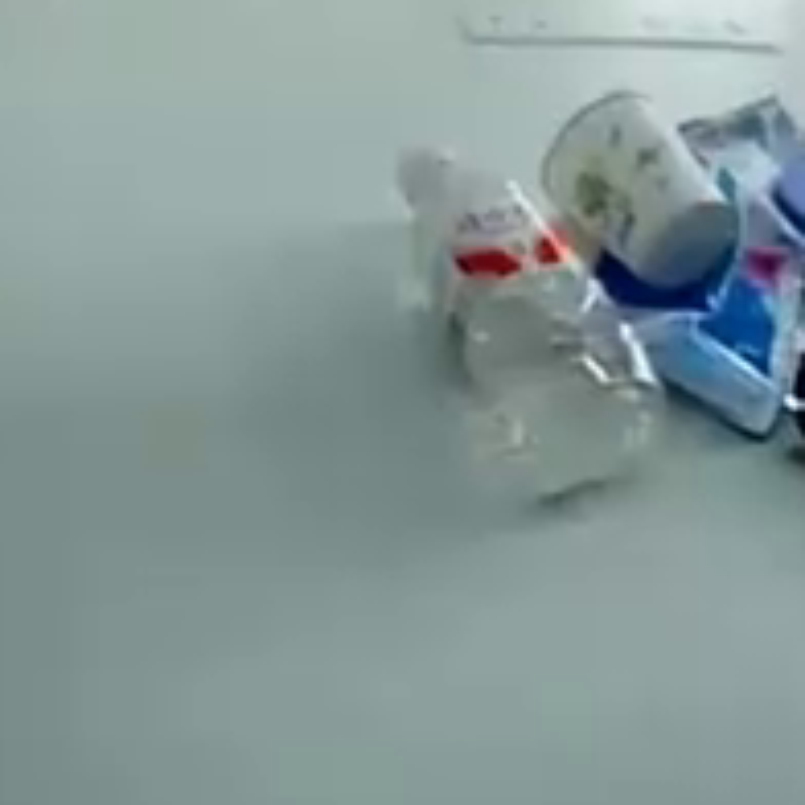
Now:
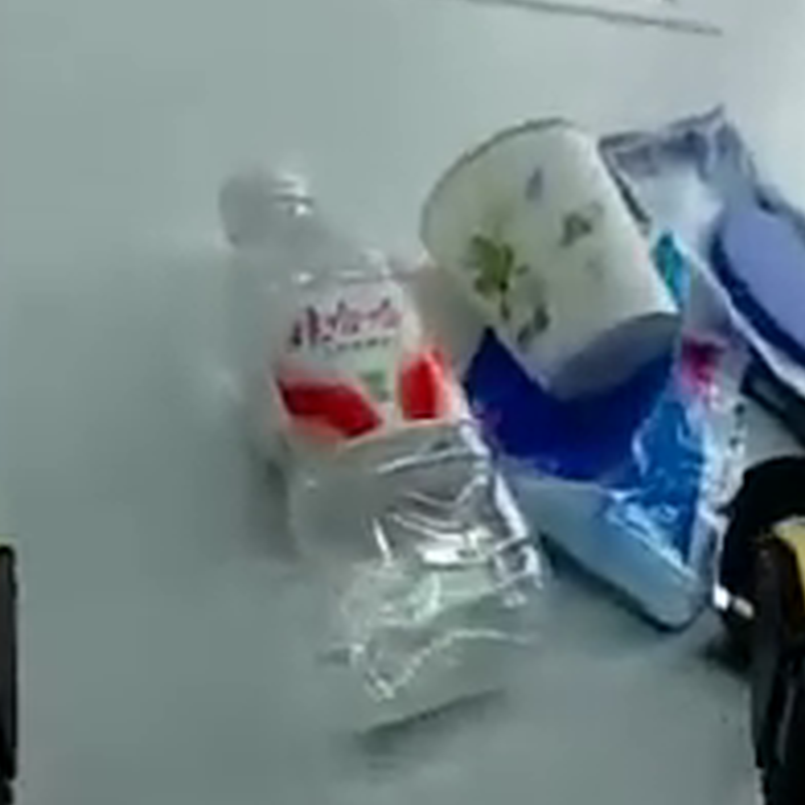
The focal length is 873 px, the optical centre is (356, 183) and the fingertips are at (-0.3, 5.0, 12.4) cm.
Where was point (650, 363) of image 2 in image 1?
[721, 255]
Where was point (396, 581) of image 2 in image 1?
[550, 401]
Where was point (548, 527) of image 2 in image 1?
[660, 365]
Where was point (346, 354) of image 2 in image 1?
[496, 234]
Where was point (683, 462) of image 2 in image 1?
[757, 326]
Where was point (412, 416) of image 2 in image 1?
[544, 264]
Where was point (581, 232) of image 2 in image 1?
[650, 159]
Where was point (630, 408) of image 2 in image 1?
[709, 285]
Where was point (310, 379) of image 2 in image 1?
[474, 248]
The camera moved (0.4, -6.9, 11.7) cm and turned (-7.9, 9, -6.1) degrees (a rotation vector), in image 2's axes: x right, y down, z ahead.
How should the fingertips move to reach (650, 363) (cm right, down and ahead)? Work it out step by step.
Match in image 1: (721, 255)
Lens distortion: noticeable, but triangulation still works here
With the camera's turn undone = (721, 255) rotated by (7.9, -9, 6.1) degrees = (565, 163)
Shift in y = 163 - 363 = -200 px
Pixels from centre = 163 - 183 = -20 px
Depth = (focal length * move down - pixels from centre * move ahead) / shift = (873 * (-6.9) - (-20) * 11.7) / (-200) = (-6023.7 - (-234)) / (-200) = -5789.7 / (-200) = 28.9 cm
Right of the camera ~ 10.3 cm
Down from the camera ~ 6.3 cm
From the fingertips = (right, down, depth) - fingertips = (10.3, 6.3, 28.9) - (-0.3, 5.0, 12.4) = (10.6, 1.3, 16.5) cm
Between the fingers? no
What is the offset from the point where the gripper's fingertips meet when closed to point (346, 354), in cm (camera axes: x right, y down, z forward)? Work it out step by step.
Match in image 1: (496, 234)
Lens distortion: small
With the camera's turn undone = (496, 234) rotated by (7.9, -9, 6.1) degrees = (358, 121)
Shift in y = 121 - 354 = -233 px
Pixels from centre = 121 - 183 = -62 px
Depth = (focal length * move down - pixels from centre * move ahead) / shift = (873 * (-6.9) - (-62) * 11.7) / (-233) = (-6023.7 - (-725.4)) / (-233) = -5298.3 / (-233) = 22.7 cm
Right of the camera = (x - centre x) * depth / focal length = (346 - 356) * 22.7 / 873 = -0.3 cm
Down from the camera = (y - centre y) * depth / focal length = (354 - 183) * 22.7 / 873 = 4.4 cm
From the fingertips = (right, down, depth) - fingertips = (-0.3, 4.4, 22.7) - (-0.3, 5.0, 12.4) = (0.0, -0.6, 10.3) cm
Between the fingers? no
